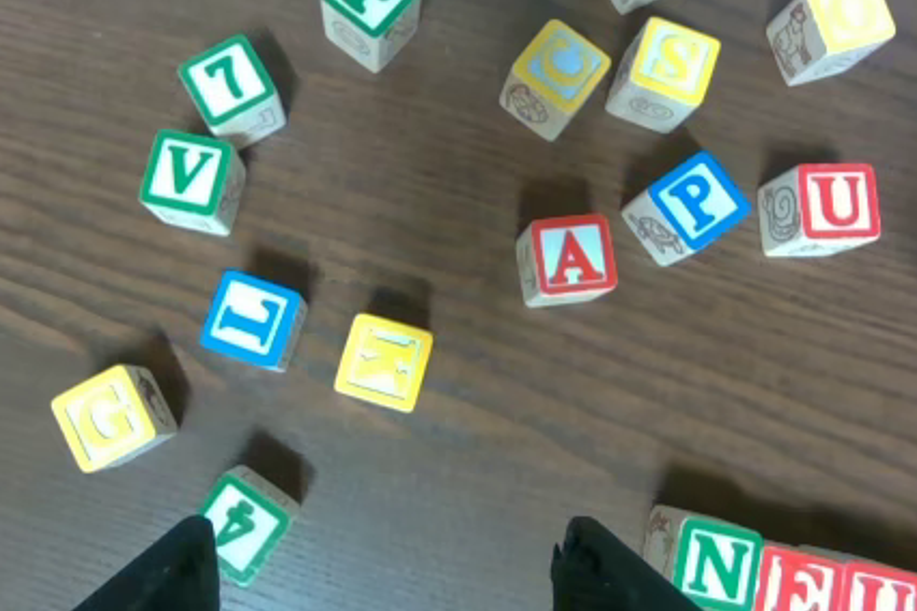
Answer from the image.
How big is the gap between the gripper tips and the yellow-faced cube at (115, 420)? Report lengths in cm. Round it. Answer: 18 centimeters
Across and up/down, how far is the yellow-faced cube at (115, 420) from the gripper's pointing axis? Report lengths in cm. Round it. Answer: Left 10 centimeters, down 7 centimeters
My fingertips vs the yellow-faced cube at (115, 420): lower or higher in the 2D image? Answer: Lower
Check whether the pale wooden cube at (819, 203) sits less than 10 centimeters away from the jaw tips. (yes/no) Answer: No
